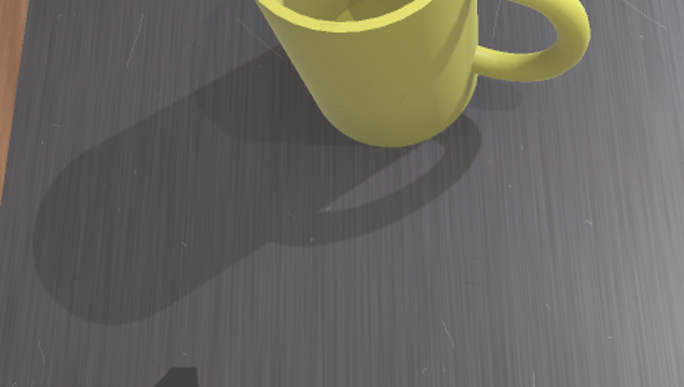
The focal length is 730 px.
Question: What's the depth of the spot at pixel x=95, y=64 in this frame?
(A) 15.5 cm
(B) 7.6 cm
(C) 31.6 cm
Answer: C

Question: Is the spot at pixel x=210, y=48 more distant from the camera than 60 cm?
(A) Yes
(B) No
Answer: B

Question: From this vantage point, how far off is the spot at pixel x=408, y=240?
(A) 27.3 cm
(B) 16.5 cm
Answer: A

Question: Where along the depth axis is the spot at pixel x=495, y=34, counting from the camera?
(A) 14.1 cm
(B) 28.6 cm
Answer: B

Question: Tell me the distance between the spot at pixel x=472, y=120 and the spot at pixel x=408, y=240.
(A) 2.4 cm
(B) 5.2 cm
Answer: B

